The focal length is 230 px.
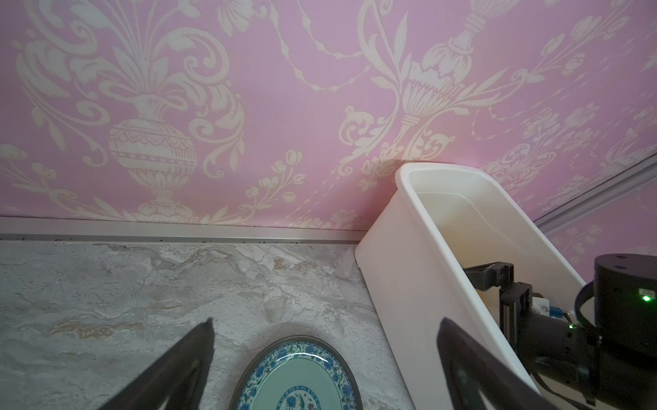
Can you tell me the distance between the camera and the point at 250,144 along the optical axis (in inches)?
10.66

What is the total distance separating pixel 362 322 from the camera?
350mm

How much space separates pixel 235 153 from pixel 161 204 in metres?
0.135

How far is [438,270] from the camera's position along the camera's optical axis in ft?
0.836

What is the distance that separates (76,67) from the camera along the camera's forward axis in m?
0.185

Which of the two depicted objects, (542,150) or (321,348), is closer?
(321,348)

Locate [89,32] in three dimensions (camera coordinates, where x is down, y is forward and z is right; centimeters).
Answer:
(-11.7, 17.1, -17.6)

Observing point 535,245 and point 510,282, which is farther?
point 535,245

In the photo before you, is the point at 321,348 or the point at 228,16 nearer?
the point at 228,16

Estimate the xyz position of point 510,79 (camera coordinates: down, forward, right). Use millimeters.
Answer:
(-137, 276, 222)

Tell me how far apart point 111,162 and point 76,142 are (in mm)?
31

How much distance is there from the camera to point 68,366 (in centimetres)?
21.5

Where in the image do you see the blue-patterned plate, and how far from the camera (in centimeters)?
[298, 379], 27.4 centimeters

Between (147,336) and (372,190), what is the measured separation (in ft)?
1.117

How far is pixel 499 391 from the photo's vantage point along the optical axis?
62mm

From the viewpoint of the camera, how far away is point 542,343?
236 mm

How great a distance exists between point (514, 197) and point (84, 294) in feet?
2.425

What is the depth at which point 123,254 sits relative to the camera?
0.933 ft
